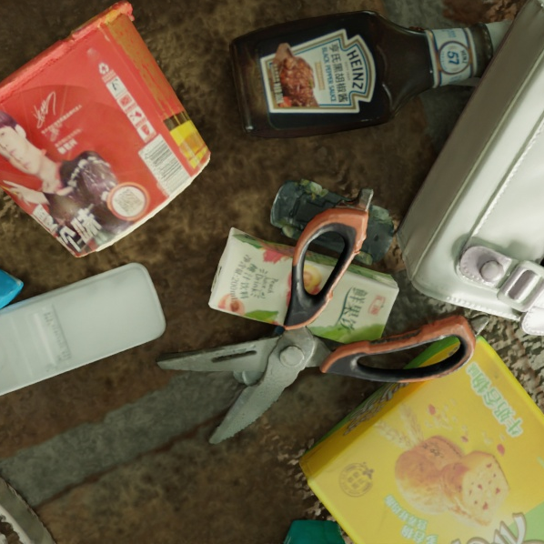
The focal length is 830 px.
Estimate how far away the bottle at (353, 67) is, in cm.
57.5
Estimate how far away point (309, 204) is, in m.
0.576
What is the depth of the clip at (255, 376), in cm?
59.8
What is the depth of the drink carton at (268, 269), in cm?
58.4
